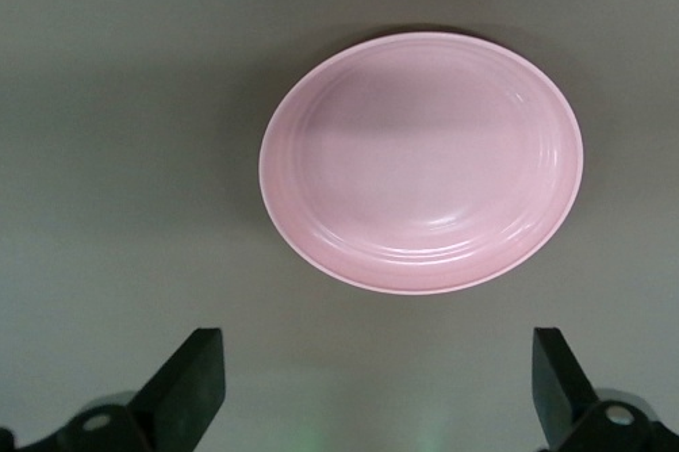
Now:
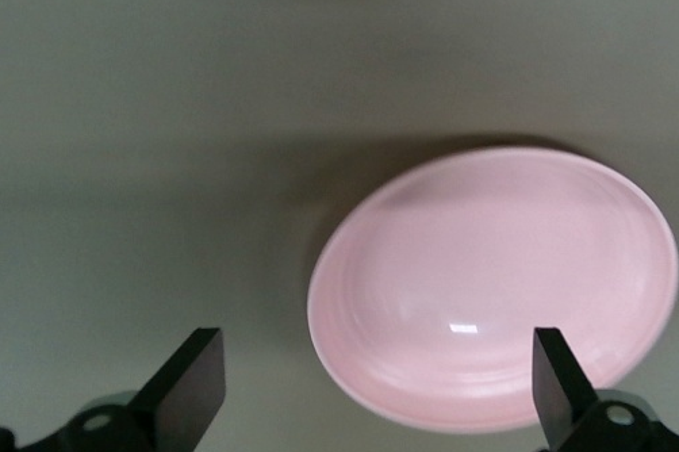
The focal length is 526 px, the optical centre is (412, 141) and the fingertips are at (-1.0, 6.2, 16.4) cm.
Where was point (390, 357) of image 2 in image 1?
[343, 233]
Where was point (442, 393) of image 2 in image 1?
[394, 263]
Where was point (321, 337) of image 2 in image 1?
[277, 211]
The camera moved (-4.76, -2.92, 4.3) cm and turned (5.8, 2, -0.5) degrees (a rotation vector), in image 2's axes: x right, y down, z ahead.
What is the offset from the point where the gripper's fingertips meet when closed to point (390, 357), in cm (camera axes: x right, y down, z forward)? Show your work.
Same point in image 1: (343, 233)
Lens distortion: small
Corrected for the turn = (343, 233) rotated by (-5.8, -2, 0.5) degrees = (321, 289)
Shift in x = 321 - 390 = -69 px
Pixels from centre = 321 - 412 = -91 px
Depth = (focal length × move right - pixels from centre × move ahead) / shift = (526 × (-4.76) - (-91) × 4.3) / (-69) = (-2503.76 - (-391.3)) / (-69) = -2112.46 / (-69) = 30.6 cm
Right of the camera = (x - centre x) × depth / focal length = (390 - 412) × 30.6 / 526 = -1.3 cm
Down from the camera = (y - centre y) × depth / focal length = (357 - 141) × 30.6 / 526 = 12.6 cm
Offset = (right, down, depth) - fingertips = (-1.3, 12.6, 30.6) - (-1.0, 6.2, 16.4) = (-0.3, 6.4, 14.2) cm
Would the fingertips close on that exact spot? no
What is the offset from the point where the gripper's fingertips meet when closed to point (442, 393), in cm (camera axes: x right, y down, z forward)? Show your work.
Same point in image 1: (394, 263)
Lens distortion: small
Corrected for the turn = (394, 263) rotated by (-5.8, -2, 0.5) degrees = (373, 321)
Shift in y = 321 - 393 = -72 px
Pixels from centre = 321 - 141 = 180 px
Depth = (focal length × move down - pixels from centre × move ahead) / shift = (526 × (-2.92) - 180 × 4.3) / (-72) = (-1535.92 - 774) / (-72) = -2309.92 / (-72) = 32.1 cm
Right of the camera = (x - centre x) × depth / focal length = (442 - 412) × 32.1 / 526 = 1.8 cm
Down from the camera = (y - centre y) × depth / focal length = (393 - 141) × 32.1 / 526 = 15.4 cm
Offset = (right, down, depth) - fingertips = (1.8, 15.4, 32.1) - (-1.0, 6.2, 16.4) = (2.8, 9.2, 15.7) cm
Would the fingertips close on that exact spot? no
